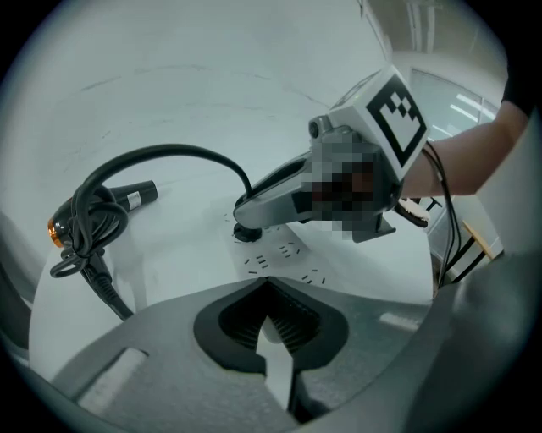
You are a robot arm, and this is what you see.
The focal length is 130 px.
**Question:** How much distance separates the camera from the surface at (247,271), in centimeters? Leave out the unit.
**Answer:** 12.0

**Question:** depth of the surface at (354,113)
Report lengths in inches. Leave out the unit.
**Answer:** 3.1

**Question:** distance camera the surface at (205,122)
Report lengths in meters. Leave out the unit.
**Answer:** 0.287

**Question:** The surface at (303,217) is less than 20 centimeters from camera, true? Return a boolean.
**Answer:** true

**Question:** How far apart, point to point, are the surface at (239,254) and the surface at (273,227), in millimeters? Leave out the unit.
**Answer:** 59

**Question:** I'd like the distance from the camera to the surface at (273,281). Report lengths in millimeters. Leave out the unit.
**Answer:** 83

